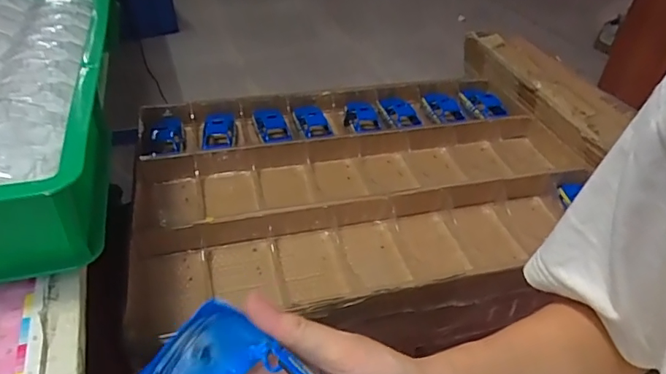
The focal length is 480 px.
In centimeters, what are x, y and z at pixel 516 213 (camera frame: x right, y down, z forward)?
(27.1, 3.9, 70.9)

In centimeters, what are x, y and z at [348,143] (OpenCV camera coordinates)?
(2.5, -6.8, 75.6)

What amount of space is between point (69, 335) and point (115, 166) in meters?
1.085

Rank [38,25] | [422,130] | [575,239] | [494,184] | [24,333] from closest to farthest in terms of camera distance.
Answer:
1. [24,333]
2. [575,239]
3. [38,25]
4. [494,184]
5. [422,130]

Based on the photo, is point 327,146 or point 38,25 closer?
point 38,25

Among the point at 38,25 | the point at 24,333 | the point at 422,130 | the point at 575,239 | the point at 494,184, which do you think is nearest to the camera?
the point at 24,333

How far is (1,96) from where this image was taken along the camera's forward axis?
1.298 feet

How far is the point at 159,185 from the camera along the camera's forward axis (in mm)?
699

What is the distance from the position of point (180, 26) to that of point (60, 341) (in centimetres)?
222.7

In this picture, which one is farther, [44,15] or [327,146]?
[327,146]

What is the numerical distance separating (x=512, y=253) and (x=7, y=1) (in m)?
0.692

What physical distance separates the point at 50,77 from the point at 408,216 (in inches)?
17.99

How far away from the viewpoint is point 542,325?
1.058ft

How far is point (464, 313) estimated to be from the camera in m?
0.582

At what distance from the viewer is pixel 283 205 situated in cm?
60.9

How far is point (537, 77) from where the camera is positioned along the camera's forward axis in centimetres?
85.7

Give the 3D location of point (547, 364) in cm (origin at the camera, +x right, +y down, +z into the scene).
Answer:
(13.8, 11.4, 30.9)

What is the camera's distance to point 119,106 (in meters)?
1.443

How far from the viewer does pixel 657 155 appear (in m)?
0.263

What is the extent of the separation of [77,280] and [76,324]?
0.035 metres

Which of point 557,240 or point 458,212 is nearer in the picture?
point 557,240

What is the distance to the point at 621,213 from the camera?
0.290 m

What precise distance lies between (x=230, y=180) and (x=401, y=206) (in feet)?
0.849
